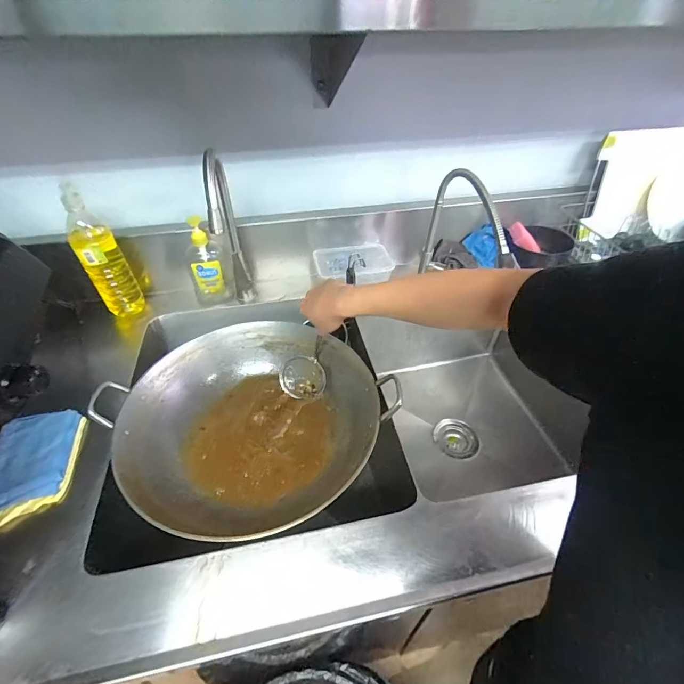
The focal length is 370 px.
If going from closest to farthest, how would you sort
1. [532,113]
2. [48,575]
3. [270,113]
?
[48,575] < [270,113] < [532,113]

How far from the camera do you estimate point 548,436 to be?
2.951 ft

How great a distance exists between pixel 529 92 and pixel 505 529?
0.94m

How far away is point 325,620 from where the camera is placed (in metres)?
0.42

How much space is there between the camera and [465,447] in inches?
36.32

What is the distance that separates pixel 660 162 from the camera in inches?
35.70

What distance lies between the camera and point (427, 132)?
98.1 centimetres

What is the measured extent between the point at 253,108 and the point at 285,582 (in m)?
0.91

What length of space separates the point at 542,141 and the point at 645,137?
0.24 metres

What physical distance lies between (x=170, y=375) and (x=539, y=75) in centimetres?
101.1

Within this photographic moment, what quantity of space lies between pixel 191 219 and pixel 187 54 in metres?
0.30

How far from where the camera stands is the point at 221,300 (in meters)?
0.86

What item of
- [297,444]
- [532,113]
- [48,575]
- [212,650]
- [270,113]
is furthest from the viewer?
[532,113]

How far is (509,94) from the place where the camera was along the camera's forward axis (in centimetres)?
86.8

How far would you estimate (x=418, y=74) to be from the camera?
0.76 metres

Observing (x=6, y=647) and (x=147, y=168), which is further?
(x=147, y=168)

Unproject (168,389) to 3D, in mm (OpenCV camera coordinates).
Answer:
(-330, 91, 705)

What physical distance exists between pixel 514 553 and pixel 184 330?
737 millimetres

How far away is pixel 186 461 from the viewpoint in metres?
0.64

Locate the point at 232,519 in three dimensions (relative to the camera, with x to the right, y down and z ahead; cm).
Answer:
(-16.8, 27.3, 56.9)

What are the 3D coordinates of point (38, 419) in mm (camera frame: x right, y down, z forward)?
(-503, 129, 615)

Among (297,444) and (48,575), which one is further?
(297,444)

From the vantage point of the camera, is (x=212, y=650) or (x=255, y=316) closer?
(x=212, y=650)
